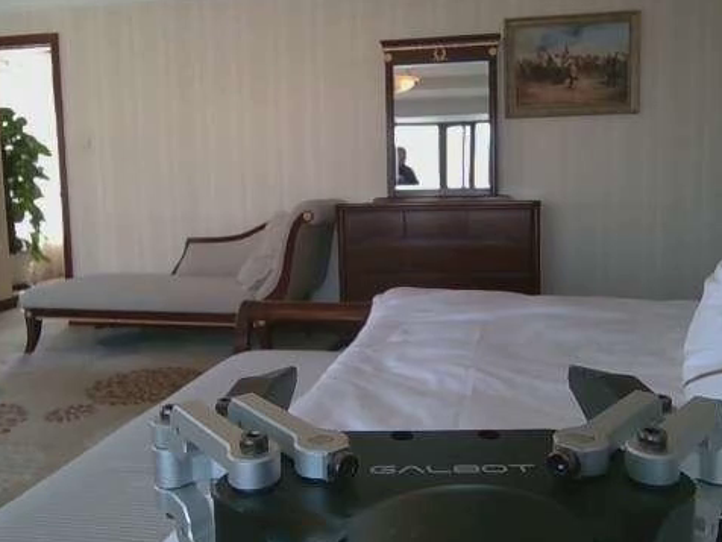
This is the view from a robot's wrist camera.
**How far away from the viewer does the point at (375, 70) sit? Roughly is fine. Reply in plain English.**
Around 374 centimetres.

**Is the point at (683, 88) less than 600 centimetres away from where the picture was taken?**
yes

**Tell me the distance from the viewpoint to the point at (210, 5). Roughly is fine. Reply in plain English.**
I'd estimate 391 centimetres.

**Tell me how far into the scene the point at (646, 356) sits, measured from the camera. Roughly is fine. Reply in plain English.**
I'd estimate 114 centimetres.

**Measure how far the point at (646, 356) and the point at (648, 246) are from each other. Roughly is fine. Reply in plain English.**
It comes to 268 centimetres.

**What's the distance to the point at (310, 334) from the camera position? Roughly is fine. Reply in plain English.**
That's 380 centimetres.

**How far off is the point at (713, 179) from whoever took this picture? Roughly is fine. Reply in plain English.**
Close to 338 centimetres.

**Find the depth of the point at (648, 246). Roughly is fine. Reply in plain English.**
I'd say 352 centimetres.

